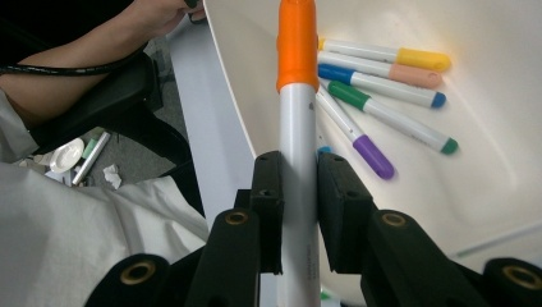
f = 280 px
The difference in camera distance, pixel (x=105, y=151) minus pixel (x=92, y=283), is 1.059 m.
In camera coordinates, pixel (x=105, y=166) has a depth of 1.384 m.
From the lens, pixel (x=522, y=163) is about 0.222 m away.
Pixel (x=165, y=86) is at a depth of 1.392 m.
